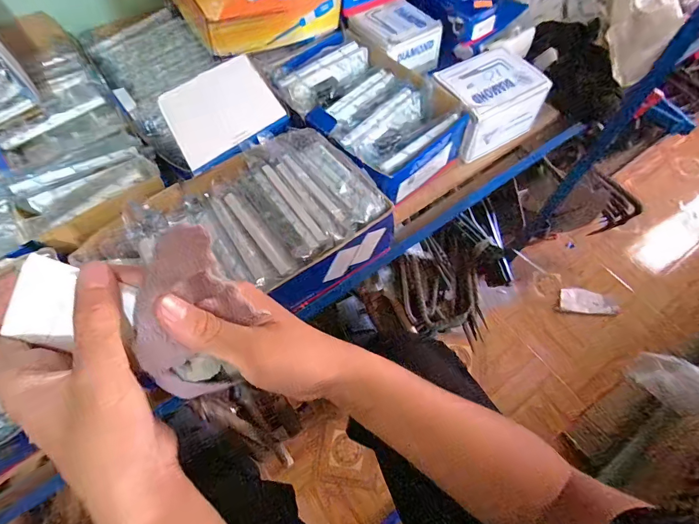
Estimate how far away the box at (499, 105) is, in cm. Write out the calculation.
Edges: (504, 48), (465, 162)
Physical size ≈ 15.9 cm
Size in pixels = √((504 − 465)² + (162 − 48)²) = 120 px
Focal length ≈ 370 px
Distance = focal length × physical size ÷ size in pixels = 370 × 15.9 ÷ 120 = 49.0 cm
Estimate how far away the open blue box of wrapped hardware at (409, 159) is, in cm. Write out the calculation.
Edges: (352, 89), (441, 169)
Physical size ≈ 14.7 cm
Size in pixels = √((441 − 352)² + (169 − 89)²) = 120 px
Distance = focal length × physical size ÷ size in pixels = 370 × 14.7 ÷ 120 = 45.3 cm
